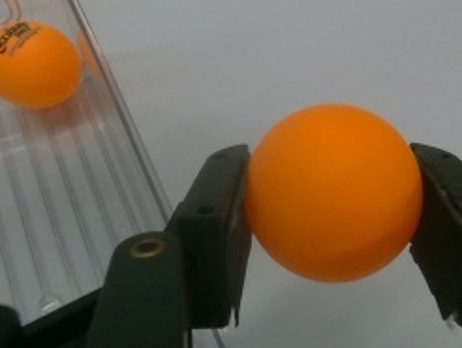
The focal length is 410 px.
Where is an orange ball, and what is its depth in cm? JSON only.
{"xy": [335, 175], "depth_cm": 6.8}
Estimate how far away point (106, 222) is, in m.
0.183
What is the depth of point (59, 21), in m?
0.234
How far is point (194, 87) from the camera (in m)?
0.230
